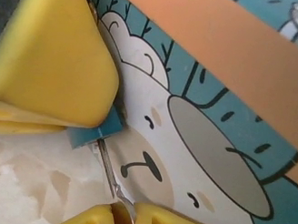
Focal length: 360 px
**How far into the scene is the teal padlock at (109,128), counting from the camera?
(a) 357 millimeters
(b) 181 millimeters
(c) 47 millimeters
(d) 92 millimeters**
(d) 92 millimeters

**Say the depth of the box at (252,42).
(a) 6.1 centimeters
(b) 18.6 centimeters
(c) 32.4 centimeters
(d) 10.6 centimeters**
(a) 6.1 centimeters

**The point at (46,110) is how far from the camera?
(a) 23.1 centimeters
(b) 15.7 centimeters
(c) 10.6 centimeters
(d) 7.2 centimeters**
(d) 7.2 centimeters

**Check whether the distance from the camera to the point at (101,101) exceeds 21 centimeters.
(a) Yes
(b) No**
(b) No

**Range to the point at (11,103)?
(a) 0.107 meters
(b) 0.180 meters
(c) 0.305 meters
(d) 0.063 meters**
(d) 0.063 meters

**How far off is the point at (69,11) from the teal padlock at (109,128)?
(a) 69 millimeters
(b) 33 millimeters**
(b) 33 millimeters

